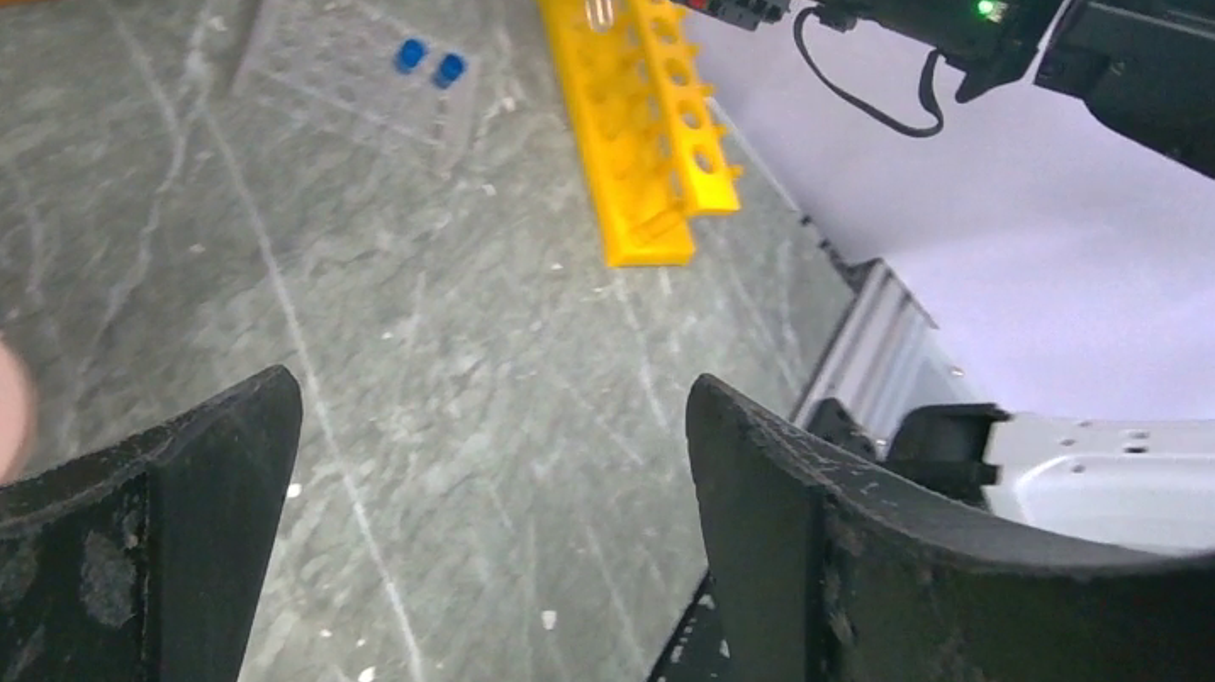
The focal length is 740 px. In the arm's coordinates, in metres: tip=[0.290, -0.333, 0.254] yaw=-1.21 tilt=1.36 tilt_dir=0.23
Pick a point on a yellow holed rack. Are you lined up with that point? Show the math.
Yellow holed rack: pixel (650, 133)
Where the gripper would land if lowered vertically: (238, 524)
Offset right in the image: about 0.212 m
Offset up in the image: about 0.266 m
Image right, in the arm's axes = (cos(yaw), sin(yaw)) = (cos(-1.21), sin(-1.21)) = (0.353, -0.936)
Image up, in the arm's axes = (-sin(yaw), cos(yaw)) = (0.936, 0.353)
Move = offset right * image right + offset up * image up = 0.212 * (0.353, -0.936) + 0.266 * (0.936, 0.353) = (0.324, -0.105) m
Goal = tip + move = (0.290, -0.333) + (0.324, -0.105) = (0.614, -0.438) m
Length of the move = sqrt(0.324^2 + (-0.105)^2) = 0.341 m
Lined up (within 0.02 m)? 0.341 >= 0.02, so no
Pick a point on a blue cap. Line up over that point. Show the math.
Blue cap: pixel (409, 51)
Where the gripper would land if lowered vertically: (238, 524)
Offset right in the image: about 0.028 m
Offset up in the image: about 0.227 m
Image right, in the arm's axes = (cos(yaw), sin(yaw)) = (cos(-1.21), sin(-1.21)) = (0.353, -0.936)
Image up, in the arm's axes = (-sin(yaw), cos(yaw)) = (0.936, 0.353)
Move = offset right * image right + offset up * image up = 0.028 * (0.353, -0.936) + 0.227 * (0.936, 0.353) = (0.222, 0.054) m
Goal = tip + move = (0.290, -0.333) + (0.222, 0.054) = (0.512, -0.279) m
Length of the move = sqrt(0.222^2 + 0.054^2) = 0.228 m
Lined up before the move (within 0.02 m)? 0.228 >= 0.02, so no
